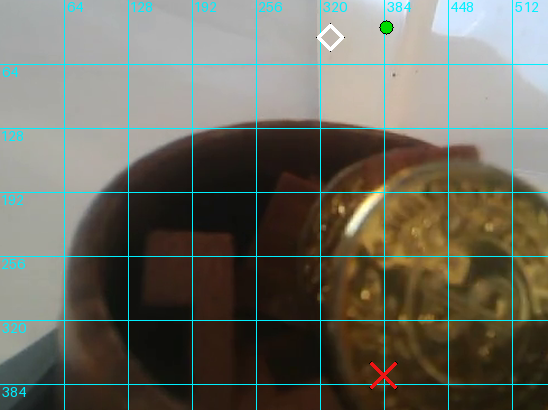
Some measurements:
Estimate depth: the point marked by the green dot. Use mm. about 487 mm
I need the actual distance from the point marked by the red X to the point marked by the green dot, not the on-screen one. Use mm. about 461 mm
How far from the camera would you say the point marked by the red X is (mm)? about 73 mm
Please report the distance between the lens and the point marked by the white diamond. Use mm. about 590 mm
